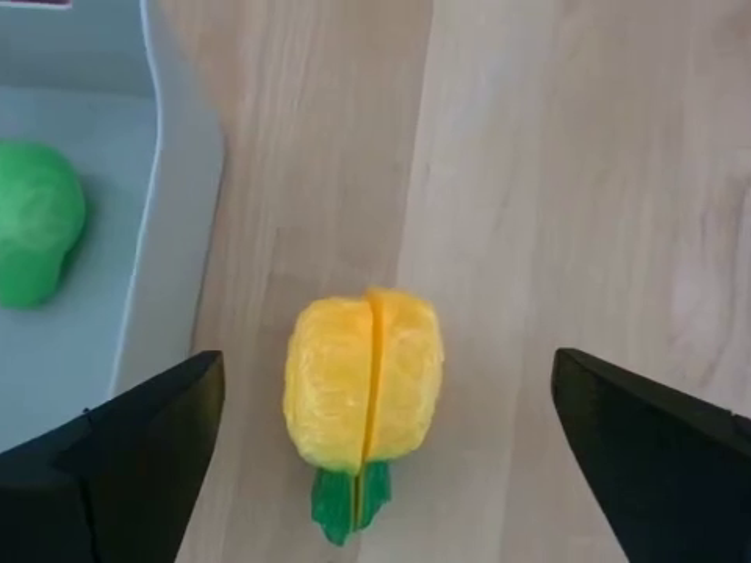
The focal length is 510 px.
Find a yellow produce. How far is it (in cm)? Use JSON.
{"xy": [365, 380], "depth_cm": 13.8}
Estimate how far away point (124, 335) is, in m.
0.131
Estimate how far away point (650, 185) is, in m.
0.179
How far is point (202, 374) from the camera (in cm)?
9.2
